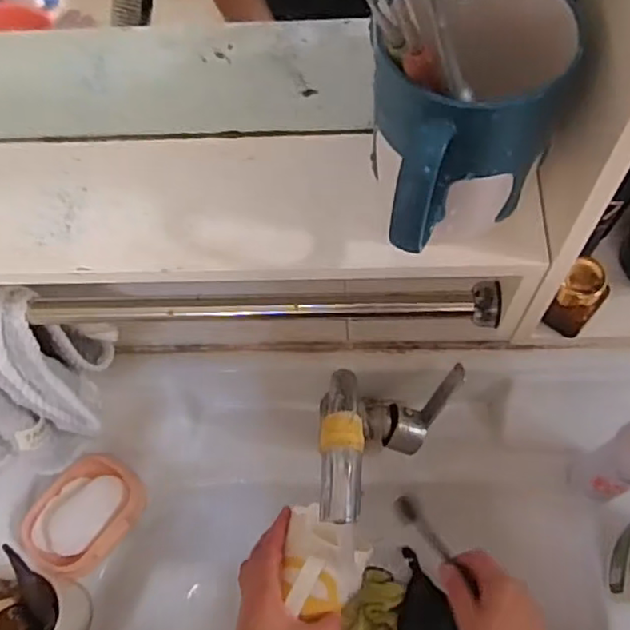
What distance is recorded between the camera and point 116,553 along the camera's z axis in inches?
25.78

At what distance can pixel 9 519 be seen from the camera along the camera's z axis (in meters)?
0.660

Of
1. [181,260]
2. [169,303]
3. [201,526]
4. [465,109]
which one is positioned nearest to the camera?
[465,109]

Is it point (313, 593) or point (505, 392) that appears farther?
point (505, 392)

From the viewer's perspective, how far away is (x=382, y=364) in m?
0.664

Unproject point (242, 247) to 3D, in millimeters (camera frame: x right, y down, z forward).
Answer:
(-40, -36, 354)

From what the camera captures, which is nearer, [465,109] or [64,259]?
[465,109]

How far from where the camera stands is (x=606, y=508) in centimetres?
62.5

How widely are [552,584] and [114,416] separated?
50.3cm

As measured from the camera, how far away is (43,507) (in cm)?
64.8

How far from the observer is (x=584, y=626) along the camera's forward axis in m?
0.600

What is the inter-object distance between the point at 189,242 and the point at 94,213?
0.063 meters

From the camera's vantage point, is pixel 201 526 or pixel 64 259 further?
pixel 201 526

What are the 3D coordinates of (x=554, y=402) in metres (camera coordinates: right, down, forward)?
(0.260, 0.097, 0.661)

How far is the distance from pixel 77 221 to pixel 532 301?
0.893ft

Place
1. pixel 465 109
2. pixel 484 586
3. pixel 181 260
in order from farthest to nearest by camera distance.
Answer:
1. pixel 484 586
2. pixel 181 260
3. pixel 465 109

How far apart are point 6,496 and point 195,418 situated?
218 millimetres

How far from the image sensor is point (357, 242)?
1.145ft

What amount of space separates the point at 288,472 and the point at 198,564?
0.472 ft

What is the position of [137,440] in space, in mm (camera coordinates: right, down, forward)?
(-194, 141, 677)

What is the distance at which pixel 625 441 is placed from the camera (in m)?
0.511

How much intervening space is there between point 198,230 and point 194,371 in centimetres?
34.1

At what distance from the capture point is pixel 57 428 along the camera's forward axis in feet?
1.741
